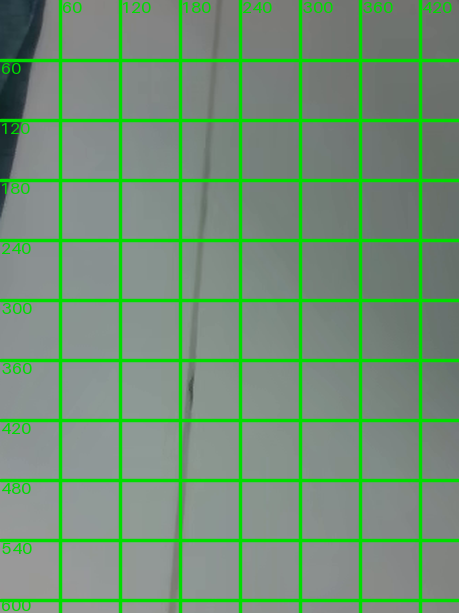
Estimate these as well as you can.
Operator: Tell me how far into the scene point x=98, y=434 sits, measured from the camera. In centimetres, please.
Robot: That's 36.5 cm.
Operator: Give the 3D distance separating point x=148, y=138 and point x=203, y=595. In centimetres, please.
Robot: ~23.5 cm
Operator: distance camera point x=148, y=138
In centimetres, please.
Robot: Looks like 45.3 cm.
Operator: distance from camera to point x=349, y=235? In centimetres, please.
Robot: The camera is 62.5 cm from point x=349, y=235.
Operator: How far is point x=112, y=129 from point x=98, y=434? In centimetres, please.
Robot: Approximately 16.1 cm.
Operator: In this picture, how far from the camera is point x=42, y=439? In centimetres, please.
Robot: The camera is 33.9 cm from point x=42, y=439.
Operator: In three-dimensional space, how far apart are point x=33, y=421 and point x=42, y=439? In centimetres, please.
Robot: Roughly 0.8 cm in a straight line.
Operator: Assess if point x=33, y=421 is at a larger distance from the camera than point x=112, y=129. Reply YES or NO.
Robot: NO
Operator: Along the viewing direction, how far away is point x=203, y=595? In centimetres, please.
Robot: 39.1 cm, roughly.
